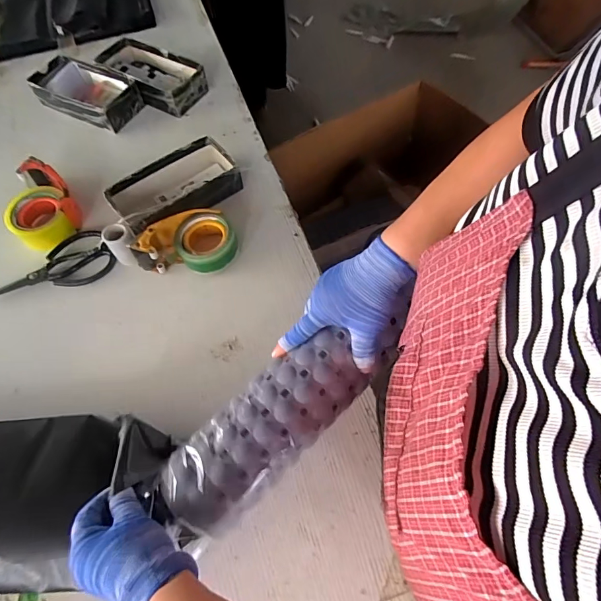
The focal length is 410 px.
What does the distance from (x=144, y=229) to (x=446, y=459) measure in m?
0.59

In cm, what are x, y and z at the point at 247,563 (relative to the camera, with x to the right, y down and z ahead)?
(-6.1, 30.4, 46.5)

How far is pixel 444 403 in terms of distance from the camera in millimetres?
238

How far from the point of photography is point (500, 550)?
0.18 meters

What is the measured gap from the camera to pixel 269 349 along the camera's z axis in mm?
605

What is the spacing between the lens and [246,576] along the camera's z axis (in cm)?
45.7

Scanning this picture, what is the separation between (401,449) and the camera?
279 mm

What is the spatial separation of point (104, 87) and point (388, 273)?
853 millimetres

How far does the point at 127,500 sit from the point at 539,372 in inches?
15.41

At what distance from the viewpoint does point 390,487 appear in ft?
0.89

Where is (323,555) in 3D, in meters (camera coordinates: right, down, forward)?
(0.026, 0.297, 0.469)

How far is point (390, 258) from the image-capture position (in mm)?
426

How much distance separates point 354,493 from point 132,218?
1.718 ft

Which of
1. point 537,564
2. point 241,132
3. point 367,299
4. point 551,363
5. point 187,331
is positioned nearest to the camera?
point 537,564

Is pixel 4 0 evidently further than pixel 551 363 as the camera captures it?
Yes

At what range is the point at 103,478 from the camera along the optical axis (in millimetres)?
484

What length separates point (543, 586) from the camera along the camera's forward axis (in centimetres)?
16.2

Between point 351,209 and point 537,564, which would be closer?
point 537,564

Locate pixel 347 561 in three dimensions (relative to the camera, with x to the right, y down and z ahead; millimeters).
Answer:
(54, 302, 464)

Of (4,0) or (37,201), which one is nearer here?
(37,201)

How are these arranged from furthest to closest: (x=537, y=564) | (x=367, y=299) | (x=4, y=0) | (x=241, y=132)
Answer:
(x=4, y=0) → (x=241, y=132) → (x=367, y=299) → (x=537, y=564)

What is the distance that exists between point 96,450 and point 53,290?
0.30 m
